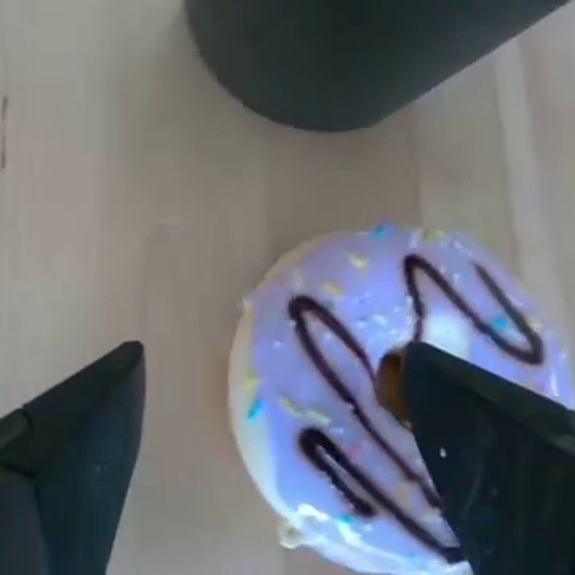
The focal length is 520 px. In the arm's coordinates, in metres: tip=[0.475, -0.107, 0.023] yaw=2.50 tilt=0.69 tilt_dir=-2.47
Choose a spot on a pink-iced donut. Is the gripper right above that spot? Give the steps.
Pink-iced donut: pixel (326, 371)
Going straight down, the gripper lands at: (264, 376)
Error right in the picture: about 0.013 m
Error up in the picture: about 0.001 m
Picture right, in the arm's axes = (cos(yaw), sin(yaw)) = (cos(2.50), sin(2.50)) = (-0.801, 0.598)
Picture up, in the arm's axes = (-sin(yaw), cos(yaw)) = (-0.598, -0.801)
Move = error right * picture right + error up * picture up = 0.013 * (-0.801, 0.598) + 0.001 * (-0.598, -0.801) = (-0.011, 0.007) m
New position = tip + move = (0.475, -0.107) + (-0.011, 0.007) = (0.464, -0.100) m
Distance to move = sqrt((-0.011)^2 + 0.007^2) = 0.013 m
Lined up (within 0.02 m)? 0.013 < 0.02, so yes
